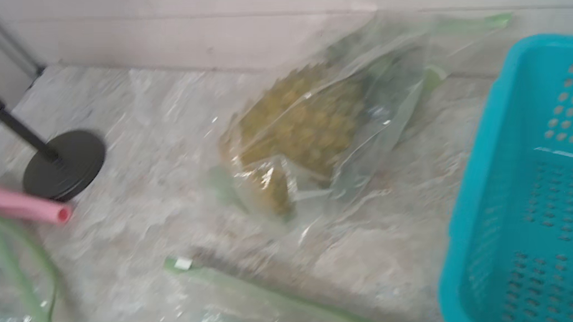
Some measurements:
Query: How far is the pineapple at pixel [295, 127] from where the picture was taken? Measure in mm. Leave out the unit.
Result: 327
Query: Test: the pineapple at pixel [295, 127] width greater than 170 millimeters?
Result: Nope.
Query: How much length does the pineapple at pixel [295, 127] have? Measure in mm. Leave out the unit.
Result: 148
